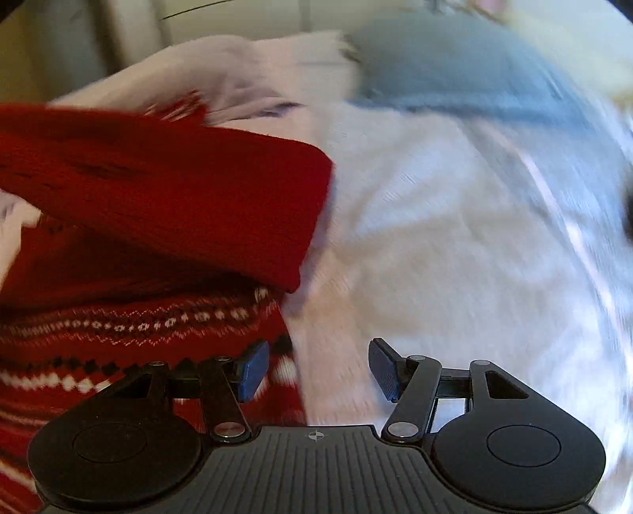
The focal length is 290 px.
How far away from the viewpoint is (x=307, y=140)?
1.041ft

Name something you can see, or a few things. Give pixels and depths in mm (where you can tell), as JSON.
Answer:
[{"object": "bedsheet", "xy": [435, 237], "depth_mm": 224}, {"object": "red sweater", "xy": [166, 206]}]

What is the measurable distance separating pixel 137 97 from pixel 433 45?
476 millimetres

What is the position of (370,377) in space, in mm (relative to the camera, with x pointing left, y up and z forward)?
(-31, -61, 166)

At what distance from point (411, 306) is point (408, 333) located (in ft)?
0.065

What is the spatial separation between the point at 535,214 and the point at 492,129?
16.7 cm

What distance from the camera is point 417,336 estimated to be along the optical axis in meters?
0.177

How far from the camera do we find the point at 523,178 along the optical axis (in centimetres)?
26.5

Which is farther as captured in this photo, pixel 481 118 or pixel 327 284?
pixel 481 118

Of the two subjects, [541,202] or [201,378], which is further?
[541,202]

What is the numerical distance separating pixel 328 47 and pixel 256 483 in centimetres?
80.4

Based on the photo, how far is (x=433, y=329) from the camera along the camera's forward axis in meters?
0.178

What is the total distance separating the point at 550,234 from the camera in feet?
0.716

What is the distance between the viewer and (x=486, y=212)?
23.8 centimetres

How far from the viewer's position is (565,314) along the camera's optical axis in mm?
169

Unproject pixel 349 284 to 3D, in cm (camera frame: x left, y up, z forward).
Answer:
(-2.3, -0.7, 20.6)

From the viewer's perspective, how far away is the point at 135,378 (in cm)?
7.6

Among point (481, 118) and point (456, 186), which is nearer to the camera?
point (456, 186)
